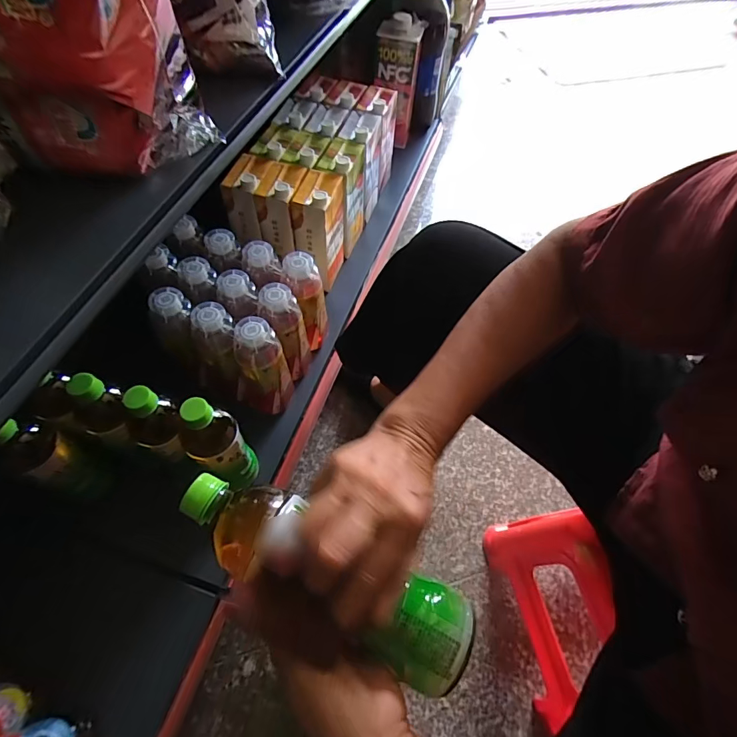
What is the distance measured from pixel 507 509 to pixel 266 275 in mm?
605

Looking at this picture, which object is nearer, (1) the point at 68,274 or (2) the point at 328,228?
(1) the point at 68,274

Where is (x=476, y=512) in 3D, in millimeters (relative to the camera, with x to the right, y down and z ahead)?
(202, 269, 782)

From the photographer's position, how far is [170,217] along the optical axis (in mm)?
337

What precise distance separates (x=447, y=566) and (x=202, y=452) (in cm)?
47.4

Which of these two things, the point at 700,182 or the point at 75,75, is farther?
the point at 75,75

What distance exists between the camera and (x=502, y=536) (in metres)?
0.71

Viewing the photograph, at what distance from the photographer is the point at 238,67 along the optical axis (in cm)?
42.4

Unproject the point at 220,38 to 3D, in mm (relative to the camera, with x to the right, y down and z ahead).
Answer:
(-147, -328, 417)

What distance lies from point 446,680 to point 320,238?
66.0 cm

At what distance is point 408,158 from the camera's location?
1146mm

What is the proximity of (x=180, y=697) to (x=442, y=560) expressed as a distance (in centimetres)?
42.9

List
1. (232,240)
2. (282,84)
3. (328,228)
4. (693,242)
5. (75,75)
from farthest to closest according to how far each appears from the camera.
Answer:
1. (328,228)
2. (232,240)
3. (282,84)
4. (75,75)
5. (693,242)

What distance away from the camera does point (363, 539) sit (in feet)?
0.76

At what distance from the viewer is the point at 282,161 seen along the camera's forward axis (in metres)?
0.77

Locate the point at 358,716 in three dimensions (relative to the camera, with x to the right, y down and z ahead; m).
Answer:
(-0.005, 0.191, 0.230)

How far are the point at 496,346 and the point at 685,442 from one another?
138 mm

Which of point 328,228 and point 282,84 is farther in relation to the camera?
point 328,228

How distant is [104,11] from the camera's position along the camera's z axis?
0.895 feet

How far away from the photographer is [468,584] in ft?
2.36

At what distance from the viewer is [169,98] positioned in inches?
13.27

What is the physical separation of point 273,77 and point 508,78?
1.92 meters

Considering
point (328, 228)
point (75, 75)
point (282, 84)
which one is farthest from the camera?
point (328, 228)
